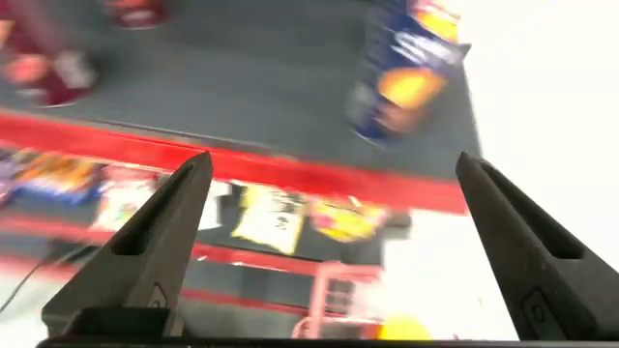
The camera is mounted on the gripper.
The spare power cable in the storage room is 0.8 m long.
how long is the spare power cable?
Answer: 0.8 m
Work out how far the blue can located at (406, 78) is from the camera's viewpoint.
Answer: 0.260 meters
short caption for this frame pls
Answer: Open gripper facing store-style snack shelves
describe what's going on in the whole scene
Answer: A blurry wrist view looks at dark shelves with red front edges, stocked with colourful packets and a few taller containers. A pink basket-like object is near the bottom, and the area on the right is bright white. Two dark gripper fingers frame the view from the left and right.
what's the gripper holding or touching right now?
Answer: nothing, it looks empty
